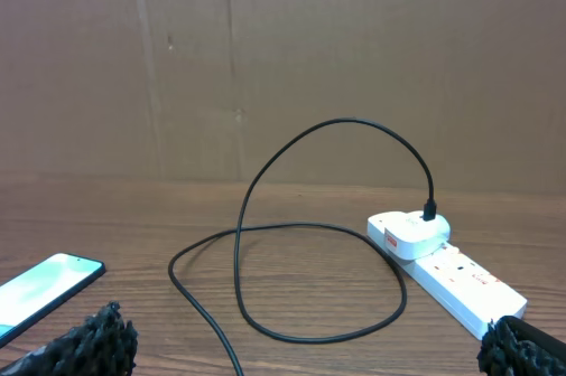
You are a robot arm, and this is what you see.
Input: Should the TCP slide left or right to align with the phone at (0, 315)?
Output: I'm going with left.
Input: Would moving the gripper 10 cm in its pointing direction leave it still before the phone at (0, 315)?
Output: Yes
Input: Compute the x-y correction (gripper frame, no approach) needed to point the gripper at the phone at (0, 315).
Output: Move 29.7 cm to the left and 16.6 cm down.
